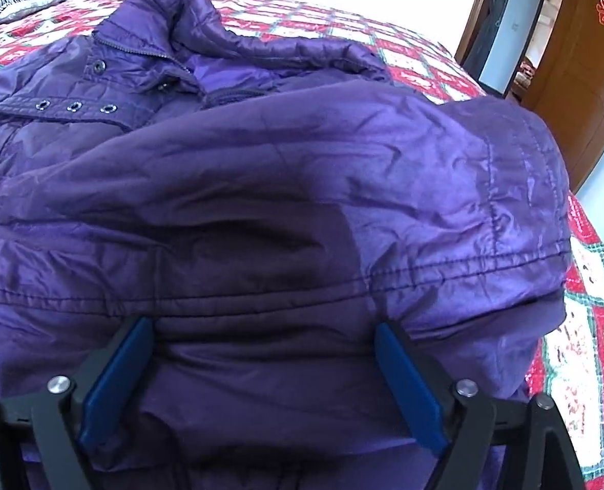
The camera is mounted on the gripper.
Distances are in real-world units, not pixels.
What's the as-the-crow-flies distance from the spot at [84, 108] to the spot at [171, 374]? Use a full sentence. The spot at [84, 108] and the spot at [171, 374] are 7.7 inches apart.
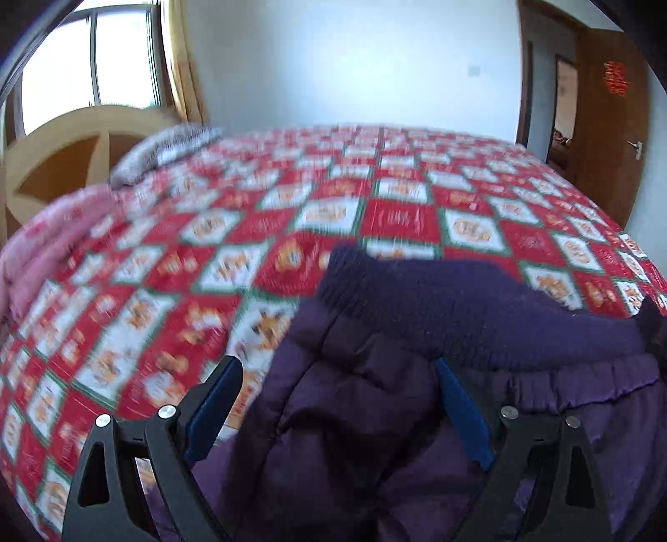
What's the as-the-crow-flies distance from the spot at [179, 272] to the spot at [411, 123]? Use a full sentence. The spot at [179, 272] and the spot at [411, 123] are 80.0 inches apart.
